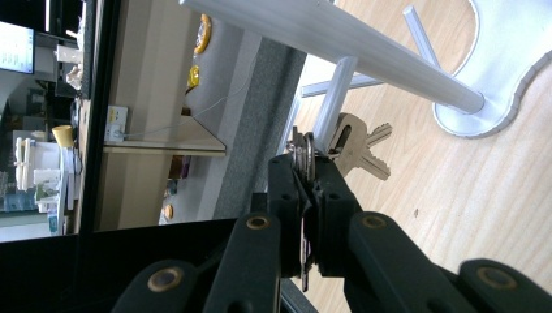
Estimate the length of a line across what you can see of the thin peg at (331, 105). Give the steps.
True size ≈ 4.3 cm
Endpoints: (318, 148), (347, 56)
Apparent size = √((347 − 318)² + (148 − 56)²) = 96 px
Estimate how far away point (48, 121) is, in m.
4.65
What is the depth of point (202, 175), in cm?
223.5
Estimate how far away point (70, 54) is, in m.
1.50
